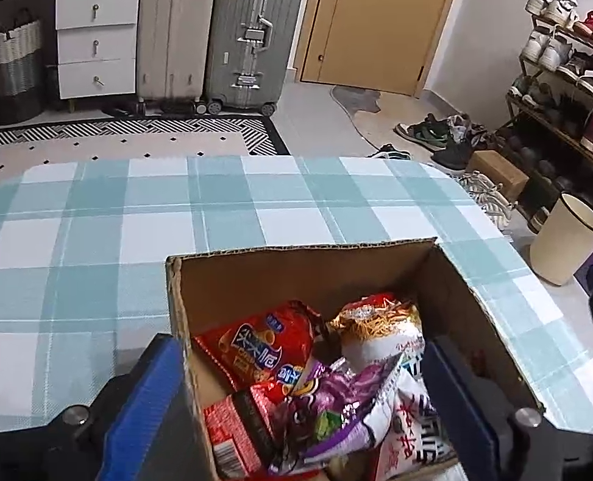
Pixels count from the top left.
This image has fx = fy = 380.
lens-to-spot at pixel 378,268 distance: 0.9 ft
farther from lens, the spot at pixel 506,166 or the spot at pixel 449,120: The spot at pixel 449,120
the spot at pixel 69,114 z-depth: 4.6 ft
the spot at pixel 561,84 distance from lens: 4.3 ft
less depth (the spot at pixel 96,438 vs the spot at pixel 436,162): The spot at pixel 96,438
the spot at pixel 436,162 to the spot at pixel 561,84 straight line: 2.5 ft
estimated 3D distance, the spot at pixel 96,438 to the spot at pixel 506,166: 5.6 ft
